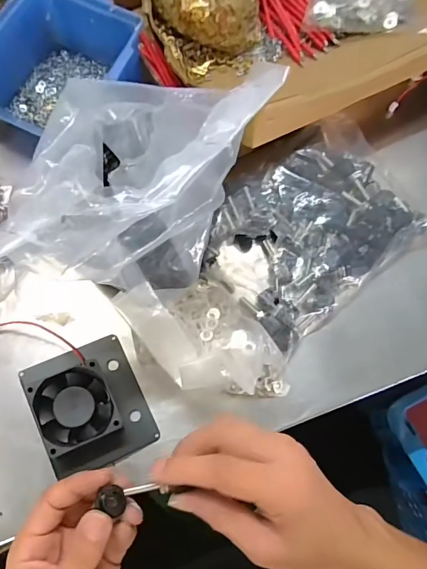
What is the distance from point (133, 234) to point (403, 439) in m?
0.433

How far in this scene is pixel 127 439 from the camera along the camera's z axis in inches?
12.32

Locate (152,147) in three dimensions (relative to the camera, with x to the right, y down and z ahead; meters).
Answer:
(-0.040, -0.082, 0.262)

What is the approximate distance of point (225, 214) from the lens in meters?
0.380

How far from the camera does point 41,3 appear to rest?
0.413 metres

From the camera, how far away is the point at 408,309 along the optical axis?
0.390 m

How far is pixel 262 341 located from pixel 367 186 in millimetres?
184

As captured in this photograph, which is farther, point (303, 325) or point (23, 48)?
point (23, 48)

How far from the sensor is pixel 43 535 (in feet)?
0.752

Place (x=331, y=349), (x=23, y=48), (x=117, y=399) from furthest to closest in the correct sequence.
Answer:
(x=23, y=48) → (x=331, y=349) → (x=117, y=399)

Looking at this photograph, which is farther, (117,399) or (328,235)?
(328,235)

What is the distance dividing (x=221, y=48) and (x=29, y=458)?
43.1cm

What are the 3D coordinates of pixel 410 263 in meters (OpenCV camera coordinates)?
(0.183, -0.014, 0.406)

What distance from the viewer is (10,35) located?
1.296 feet

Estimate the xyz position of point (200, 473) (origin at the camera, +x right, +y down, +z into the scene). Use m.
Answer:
(-0.008, 0.109, 0.215)

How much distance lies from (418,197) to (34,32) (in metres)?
0.411

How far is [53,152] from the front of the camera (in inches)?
10.15

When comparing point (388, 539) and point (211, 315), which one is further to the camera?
point (211, 315)

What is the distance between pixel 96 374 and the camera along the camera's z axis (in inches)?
12.04

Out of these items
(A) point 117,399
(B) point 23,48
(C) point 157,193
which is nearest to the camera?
(C) point 157,193

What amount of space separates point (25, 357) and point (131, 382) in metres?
0.096

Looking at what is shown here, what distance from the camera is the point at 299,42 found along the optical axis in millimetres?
446

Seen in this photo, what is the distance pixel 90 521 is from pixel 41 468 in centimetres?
11.3
